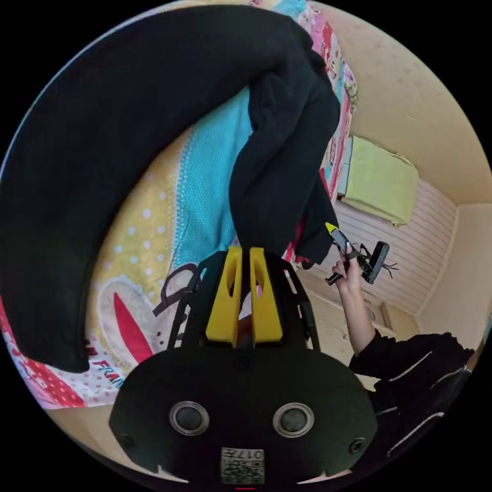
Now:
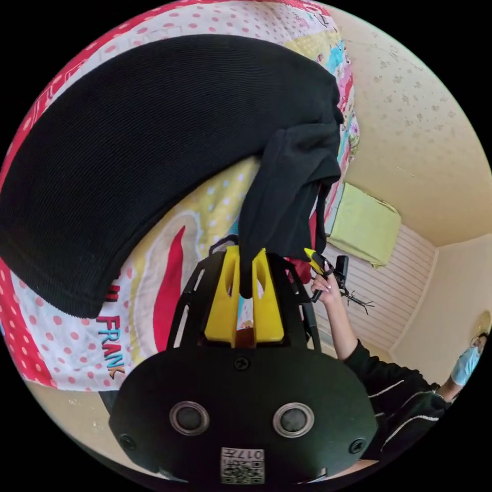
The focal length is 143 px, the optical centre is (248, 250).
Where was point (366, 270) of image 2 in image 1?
[387, 230]
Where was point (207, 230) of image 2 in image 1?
[144, 284]
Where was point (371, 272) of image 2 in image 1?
[393, 232]
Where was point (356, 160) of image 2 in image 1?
[360, 110]
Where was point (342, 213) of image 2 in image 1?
[354, 170]
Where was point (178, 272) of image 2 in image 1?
[135, 330]
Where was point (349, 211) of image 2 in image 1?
[361, 167]
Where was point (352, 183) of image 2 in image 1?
[360, 135]
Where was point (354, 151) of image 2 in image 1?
[355, 101]
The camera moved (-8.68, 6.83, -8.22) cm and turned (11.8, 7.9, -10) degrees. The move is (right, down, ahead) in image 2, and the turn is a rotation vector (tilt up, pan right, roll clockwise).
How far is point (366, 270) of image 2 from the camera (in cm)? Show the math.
Same point in image 1: (387, 230)
Lens distortion: too large to triangulate
Depth by eye ≈ 202.1 cm
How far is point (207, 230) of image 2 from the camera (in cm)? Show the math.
Same point in image 1: (144, 284)
Lens distortion: too large to triangulate
Depth by eye ≈ 19.2 cm
